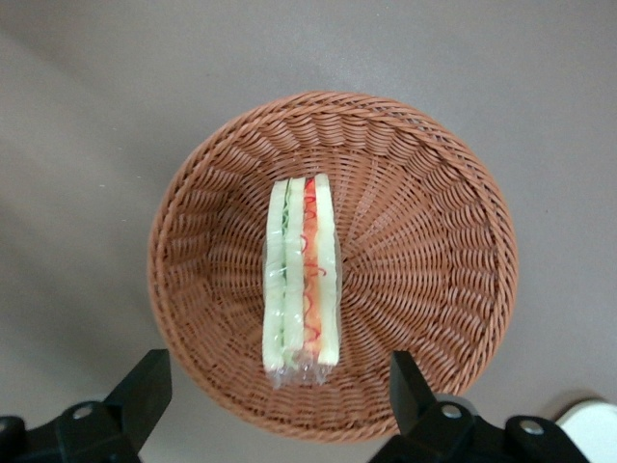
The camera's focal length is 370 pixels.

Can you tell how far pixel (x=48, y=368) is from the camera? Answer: 38.5 cm.
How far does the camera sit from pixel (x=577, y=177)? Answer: 32.5 cm.
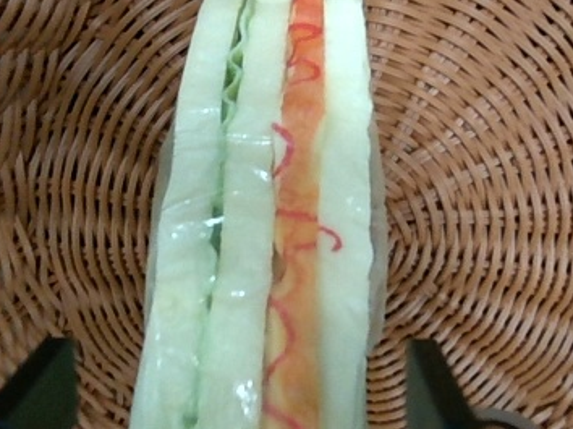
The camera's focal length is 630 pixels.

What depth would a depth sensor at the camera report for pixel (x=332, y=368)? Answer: 13.1 cm.
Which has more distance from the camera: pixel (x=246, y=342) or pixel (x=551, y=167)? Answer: Pixel (x=551, y=167).
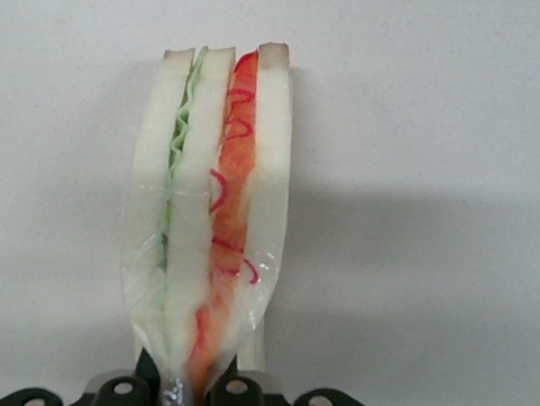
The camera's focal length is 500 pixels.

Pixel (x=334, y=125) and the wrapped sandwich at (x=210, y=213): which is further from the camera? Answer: Pixel (x=334, y=125).
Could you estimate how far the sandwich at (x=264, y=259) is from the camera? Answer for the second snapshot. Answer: 13.8 cm.
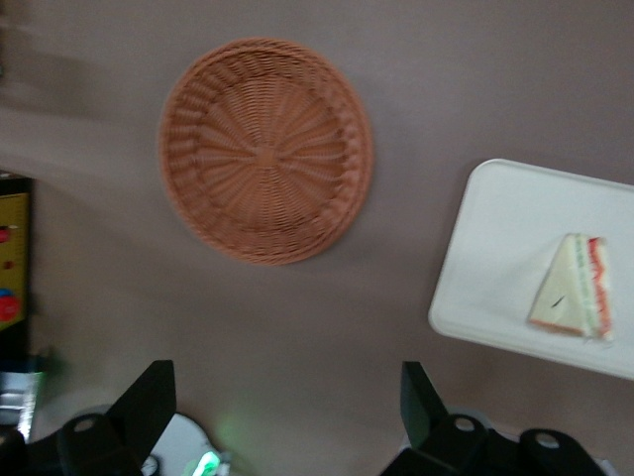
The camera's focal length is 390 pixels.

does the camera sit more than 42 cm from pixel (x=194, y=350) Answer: Yep.
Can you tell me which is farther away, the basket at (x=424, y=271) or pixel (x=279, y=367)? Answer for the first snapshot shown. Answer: The basket at (x=424, y=271).
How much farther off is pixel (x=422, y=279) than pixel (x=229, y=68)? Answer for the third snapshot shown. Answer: 6.9 cm.
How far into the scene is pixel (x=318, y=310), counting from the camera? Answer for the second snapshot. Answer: 13.5 cm.
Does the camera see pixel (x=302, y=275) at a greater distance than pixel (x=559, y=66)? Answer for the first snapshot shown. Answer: Nope.
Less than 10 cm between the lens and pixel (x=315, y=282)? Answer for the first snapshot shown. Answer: Nope.
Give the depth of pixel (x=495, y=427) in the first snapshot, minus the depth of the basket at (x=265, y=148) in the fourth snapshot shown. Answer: -44.0 cm.
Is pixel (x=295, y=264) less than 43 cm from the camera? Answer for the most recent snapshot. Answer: Nope.
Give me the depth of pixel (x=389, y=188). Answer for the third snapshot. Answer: 22.1 cm.
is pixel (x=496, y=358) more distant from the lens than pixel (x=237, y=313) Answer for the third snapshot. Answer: Yep.
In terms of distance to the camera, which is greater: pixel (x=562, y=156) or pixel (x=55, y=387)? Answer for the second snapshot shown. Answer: Pixel (x=562, y=156).
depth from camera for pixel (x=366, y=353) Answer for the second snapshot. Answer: 13.9 cm.
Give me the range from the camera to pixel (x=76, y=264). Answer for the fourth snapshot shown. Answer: 65.1 cm.
